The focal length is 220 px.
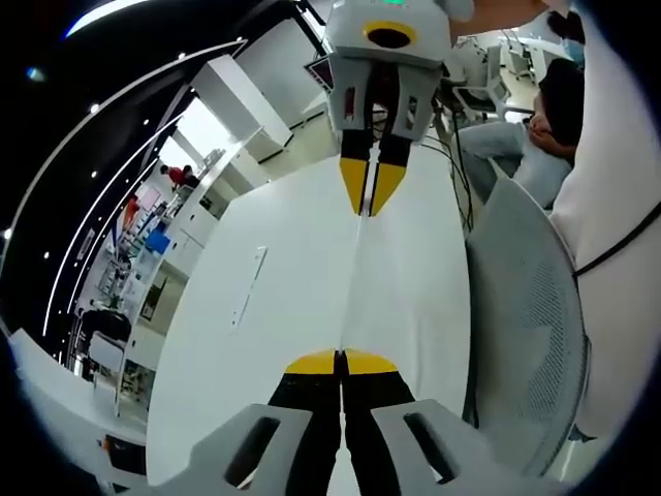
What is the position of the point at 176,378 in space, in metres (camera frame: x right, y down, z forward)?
(-0.626, 0.508, 0.566)

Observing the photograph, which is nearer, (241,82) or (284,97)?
(241,82)

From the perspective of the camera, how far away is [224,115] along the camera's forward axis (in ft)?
10.597

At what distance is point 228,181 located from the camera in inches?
115.09

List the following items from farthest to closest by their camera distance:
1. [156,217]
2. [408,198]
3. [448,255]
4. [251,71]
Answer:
[156,217], [251,71], [408,198], [448,255]

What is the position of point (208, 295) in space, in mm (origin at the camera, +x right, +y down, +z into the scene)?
(-509, 185, 749)

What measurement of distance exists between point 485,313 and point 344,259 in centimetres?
32.4

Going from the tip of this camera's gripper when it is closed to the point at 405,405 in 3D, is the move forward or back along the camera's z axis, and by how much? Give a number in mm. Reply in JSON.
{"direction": "back", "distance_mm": 71}

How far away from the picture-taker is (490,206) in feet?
0.943

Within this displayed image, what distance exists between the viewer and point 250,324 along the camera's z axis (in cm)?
53.6

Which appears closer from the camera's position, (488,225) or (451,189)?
(488,225)

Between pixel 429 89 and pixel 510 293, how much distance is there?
10.96 inches

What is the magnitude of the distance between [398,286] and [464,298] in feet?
0.419

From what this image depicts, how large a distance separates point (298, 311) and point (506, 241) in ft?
1.425

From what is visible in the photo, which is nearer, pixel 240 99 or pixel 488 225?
pixel 488 225

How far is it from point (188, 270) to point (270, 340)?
2.182 m

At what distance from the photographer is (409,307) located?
1.186ft

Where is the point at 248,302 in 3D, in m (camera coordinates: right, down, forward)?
(-0.258, 0.158, 0.593)

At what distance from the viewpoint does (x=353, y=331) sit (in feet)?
1.274

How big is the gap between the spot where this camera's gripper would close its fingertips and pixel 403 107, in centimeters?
15.8

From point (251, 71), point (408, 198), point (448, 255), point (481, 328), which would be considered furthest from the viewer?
point (251, 71)

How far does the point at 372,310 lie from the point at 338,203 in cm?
36.0

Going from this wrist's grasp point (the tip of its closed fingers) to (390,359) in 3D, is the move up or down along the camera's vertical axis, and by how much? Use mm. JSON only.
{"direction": "down", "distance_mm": 133}

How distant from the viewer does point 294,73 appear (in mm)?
3341

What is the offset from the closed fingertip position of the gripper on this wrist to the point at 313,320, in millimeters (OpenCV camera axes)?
(-46, 103, 323)

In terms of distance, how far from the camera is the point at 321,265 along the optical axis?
0.531 metres

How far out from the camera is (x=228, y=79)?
2701 millimetres
